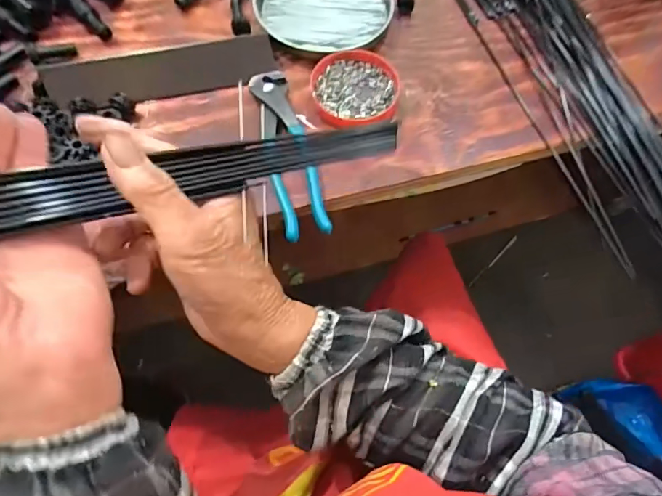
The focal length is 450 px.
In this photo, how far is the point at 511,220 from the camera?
1277 mm

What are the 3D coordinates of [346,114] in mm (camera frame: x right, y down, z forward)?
(19, -121, 431)

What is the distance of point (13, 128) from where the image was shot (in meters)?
0.272

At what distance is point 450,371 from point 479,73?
32.1cm

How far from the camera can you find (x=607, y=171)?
0.391 m

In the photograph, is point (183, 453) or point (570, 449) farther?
point (183, 453)

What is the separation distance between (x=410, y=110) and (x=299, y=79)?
0.111m

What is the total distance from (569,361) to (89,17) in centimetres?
135.3

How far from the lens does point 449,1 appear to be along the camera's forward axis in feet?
1.638

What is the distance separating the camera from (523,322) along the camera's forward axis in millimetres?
1311

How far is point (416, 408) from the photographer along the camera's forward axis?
265 millimetres

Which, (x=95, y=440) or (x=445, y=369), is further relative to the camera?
(x=445, y=369)

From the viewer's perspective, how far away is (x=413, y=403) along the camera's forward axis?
0.873 feet

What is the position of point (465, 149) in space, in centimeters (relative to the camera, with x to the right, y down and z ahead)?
(12.9, -9.1, 41.7)

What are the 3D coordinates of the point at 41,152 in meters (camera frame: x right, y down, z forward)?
(-0.155, -0.050, 0.284)

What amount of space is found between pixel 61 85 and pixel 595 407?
1.156 m

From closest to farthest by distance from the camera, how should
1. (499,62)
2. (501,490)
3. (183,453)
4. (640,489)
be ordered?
(640,489), (501,490), (499,62), (183,453)

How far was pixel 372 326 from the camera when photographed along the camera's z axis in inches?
10.63

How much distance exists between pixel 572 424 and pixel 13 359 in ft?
0.994

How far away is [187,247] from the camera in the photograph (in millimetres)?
241

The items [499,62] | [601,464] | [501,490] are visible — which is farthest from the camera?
[499,62]

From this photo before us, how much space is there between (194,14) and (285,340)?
38.9cm

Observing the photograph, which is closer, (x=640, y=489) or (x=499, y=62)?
(x=640, y=489)
